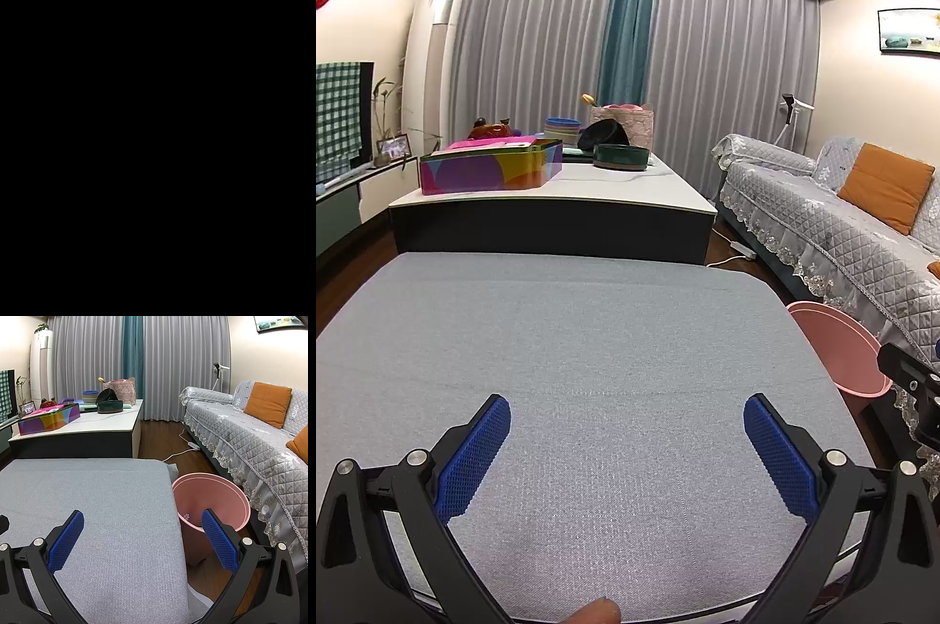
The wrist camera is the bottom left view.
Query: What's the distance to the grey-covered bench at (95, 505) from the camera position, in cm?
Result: 29.3 cm.
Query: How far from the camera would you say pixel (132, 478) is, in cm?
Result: 38.4 cm.
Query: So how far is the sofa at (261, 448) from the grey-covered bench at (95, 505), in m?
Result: 0.632 m.
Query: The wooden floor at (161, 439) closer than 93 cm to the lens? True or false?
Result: False.
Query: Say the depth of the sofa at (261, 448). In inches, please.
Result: 19.1 in.
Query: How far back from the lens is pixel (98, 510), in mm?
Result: 283 mm.
